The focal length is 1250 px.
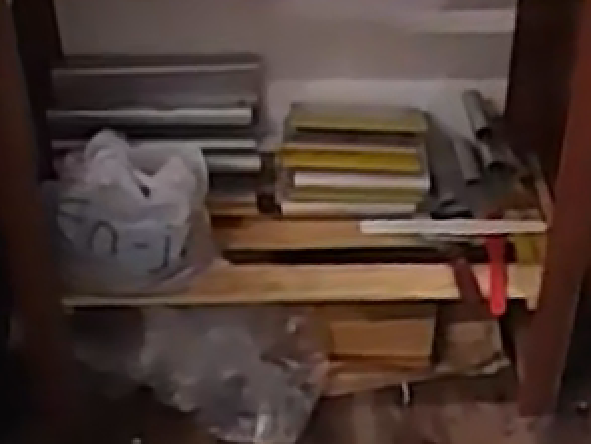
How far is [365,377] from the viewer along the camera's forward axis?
206.4 cm

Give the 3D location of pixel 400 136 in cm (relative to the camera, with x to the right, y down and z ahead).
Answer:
(15.7, -12.7, 185.8)

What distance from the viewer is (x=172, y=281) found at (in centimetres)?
176.6

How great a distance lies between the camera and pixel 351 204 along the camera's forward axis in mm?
1909

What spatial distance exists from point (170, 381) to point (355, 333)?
0.312 metres

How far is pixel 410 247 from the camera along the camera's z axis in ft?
6.224

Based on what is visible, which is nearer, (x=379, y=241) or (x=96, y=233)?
(x=96, y=233)

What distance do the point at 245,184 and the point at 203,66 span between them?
0.626 feet

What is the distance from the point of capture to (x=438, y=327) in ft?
6.652

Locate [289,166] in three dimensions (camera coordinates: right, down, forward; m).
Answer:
(-0.009, -0.084, 1.894)

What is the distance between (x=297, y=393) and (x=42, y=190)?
0.492 m

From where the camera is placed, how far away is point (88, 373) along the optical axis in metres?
1.927

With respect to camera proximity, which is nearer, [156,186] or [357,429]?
[156,186]

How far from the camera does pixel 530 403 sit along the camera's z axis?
201.6 cm

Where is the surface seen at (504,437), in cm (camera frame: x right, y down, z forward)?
(33.4, 34.4, 198.3)

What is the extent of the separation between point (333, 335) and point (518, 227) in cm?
35.6

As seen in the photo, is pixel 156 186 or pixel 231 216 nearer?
pixel 156 186

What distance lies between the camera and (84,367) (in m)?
1.919

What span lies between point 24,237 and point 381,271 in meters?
0.514

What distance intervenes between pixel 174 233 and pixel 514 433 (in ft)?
2.181

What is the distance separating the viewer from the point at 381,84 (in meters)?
1.989
